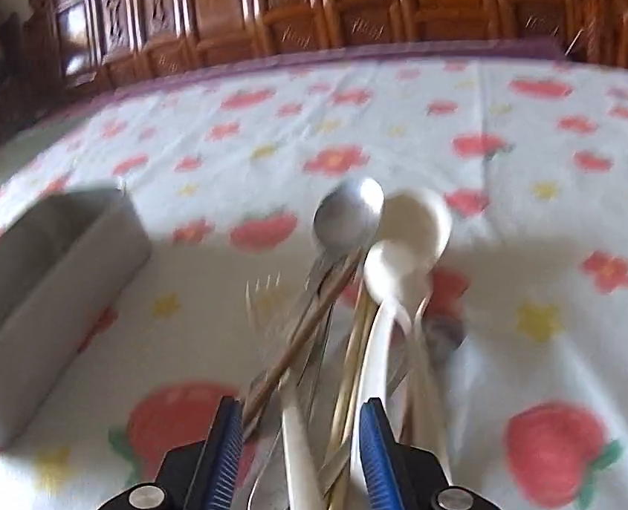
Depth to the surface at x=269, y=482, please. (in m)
0.17 m
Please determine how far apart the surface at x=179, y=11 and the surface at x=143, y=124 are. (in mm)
966 mm
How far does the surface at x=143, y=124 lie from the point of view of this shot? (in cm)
64 cm
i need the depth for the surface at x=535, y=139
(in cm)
36 cm
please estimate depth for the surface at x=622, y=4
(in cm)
50 cm
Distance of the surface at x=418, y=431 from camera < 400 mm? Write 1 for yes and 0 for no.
1
